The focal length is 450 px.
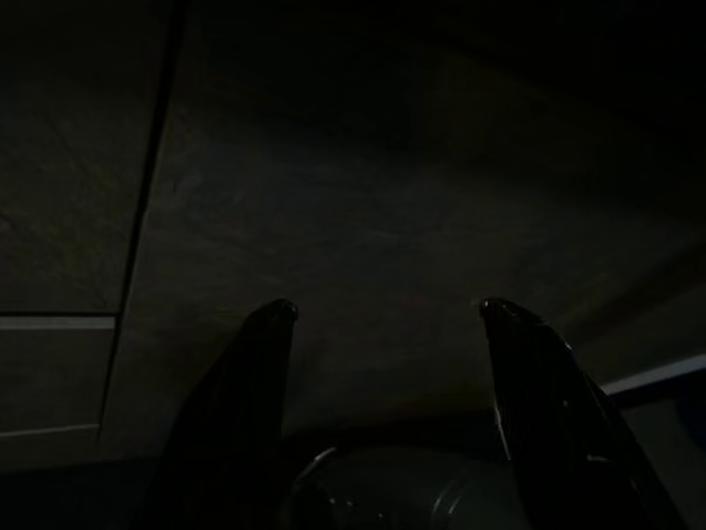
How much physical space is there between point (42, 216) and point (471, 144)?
0.153 metres

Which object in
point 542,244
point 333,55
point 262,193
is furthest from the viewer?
point 542,244

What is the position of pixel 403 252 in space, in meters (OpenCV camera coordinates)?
(0.026, -0.007, 0.234)

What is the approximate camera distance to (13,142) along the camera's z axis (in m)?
0.121

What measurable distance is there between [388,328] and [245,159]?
0.203 m

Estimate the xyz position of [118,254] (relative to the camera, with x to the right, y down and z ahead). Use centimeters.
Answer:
(-9.4, -0.4, 18.0)

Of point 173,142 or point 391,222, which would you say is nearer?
point 173,142

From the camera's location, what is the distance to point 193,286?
8.48 inches

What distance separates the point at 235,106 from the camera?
5.09 inches

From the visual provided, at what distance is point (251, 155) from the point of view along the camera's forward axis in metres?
0.148

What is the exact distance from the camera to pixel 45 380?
26.9 cm

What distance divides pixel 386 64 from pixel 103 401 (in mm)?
309

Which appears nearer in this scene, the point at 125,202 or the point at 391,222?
the point at 125,202

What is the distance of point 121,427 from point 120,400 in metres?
0.086

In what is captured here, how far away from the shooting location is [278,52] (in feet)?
0.385

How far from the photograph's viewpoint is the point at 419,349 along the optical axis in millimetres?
382

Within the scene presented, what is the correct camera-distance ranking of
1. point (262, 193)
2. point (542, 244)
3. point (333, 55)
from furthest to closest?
point (542, 244) > point (262, 193) > point (333, 55)

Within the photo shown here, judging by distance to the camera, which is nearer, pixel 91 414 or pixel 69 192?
pixel 69 192

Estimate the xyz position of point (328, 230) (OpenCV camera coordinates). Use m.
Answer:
(-0.011, -0.016, 0.199)

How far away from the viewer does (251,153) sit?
0.483 feet

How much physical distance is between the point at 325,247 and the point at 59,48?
130mm

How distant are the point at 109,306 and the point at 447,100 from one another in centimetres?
17.9

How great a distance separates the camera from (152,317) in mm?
232
